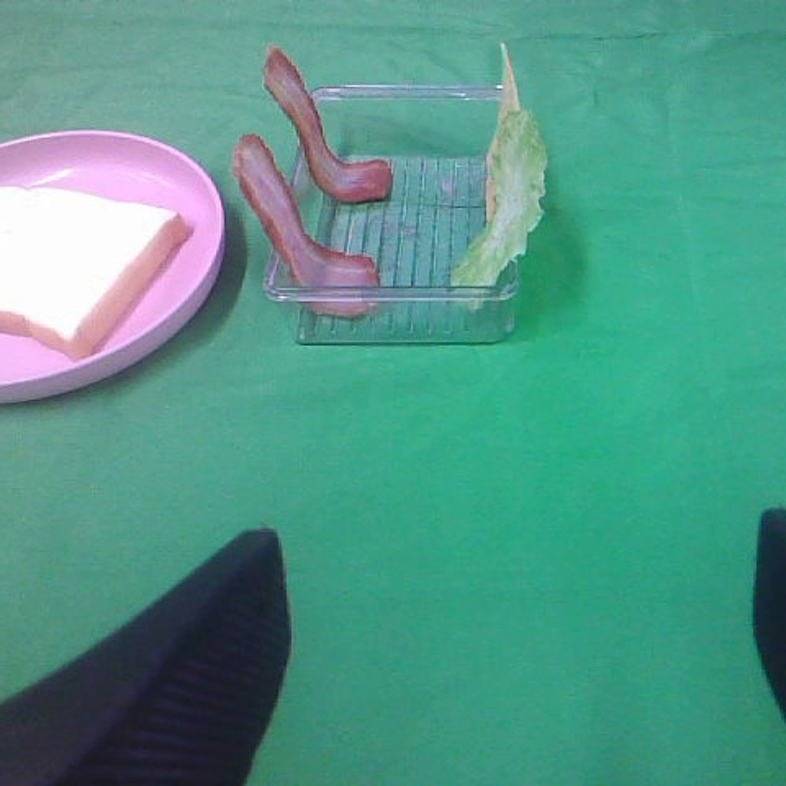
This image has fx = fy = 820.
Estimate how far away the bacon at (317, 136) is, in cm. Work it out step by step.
Real size ≈ 9.8 cm
Opposite edges: (264, 79), (376, 199)
Size in the image = sqrt((376 - 264)^2 + (199 - 79)^2) = 164 px
Distance from the camera = focal length * real size / size in the image = 820 * 9.8 / 164 = 49.0 cm
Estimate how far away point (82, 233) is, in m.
0.463
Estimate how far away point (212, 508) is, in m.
0.389
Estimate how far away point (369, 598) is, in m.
0.362
